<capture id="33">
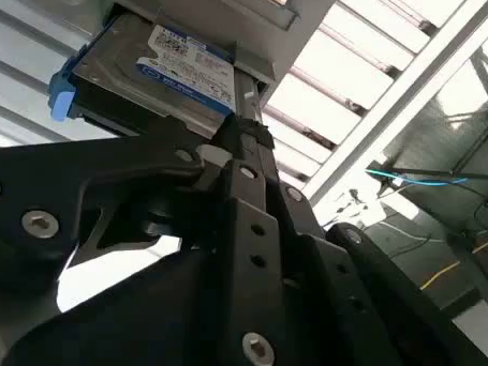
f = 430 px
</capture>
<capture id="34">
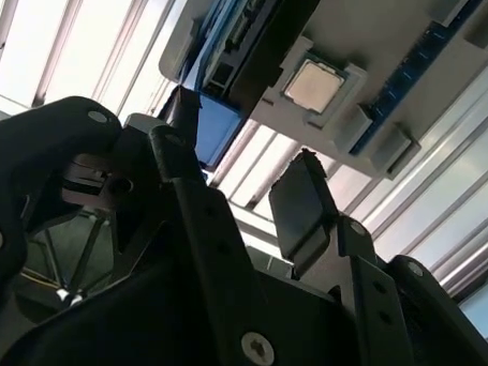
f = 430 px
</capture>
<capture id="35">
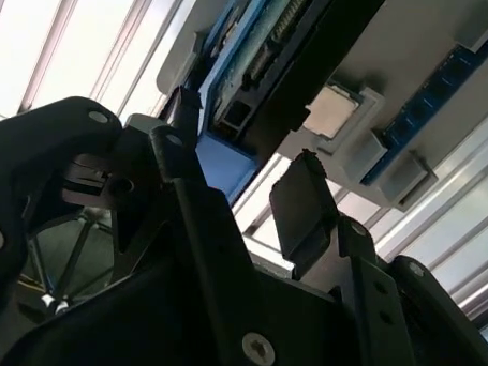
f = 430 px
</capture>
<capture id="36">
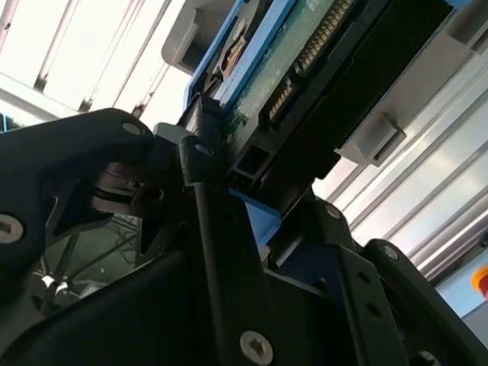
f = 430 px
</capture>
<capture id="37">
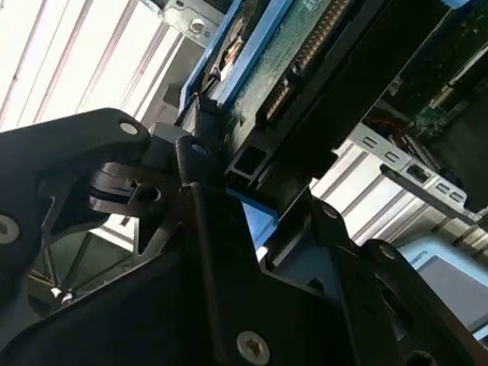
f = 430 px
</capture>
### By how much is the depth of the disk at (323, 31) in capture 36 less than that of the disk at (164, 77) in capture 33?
11.3cm

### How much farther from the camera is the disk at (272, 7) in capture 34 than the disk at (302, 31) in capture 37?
3.4cm

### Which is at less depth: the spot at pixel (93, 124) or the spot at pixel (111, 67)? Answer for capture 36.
the spot at pixel (93, 124)

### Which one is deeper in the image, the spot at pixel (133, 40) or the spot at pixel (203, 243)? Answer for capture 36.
the spot at pixel (133, 40)

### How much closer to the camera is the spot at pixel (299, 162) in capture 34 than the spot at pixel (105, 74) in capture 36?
19.0cm

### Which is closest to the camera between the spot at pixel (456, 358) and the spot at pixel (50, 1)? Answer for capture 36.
the spot at pixel (456, 358)

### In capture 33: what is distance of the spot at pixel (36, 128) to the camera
36.3cm

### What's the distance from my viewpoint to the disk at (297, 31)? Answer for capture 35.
12.0cm

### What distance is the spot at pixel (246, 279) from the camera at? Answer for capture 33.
7.8cm

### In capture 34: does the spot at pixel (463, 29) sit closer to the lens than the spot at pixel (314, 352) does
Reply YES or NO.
NO

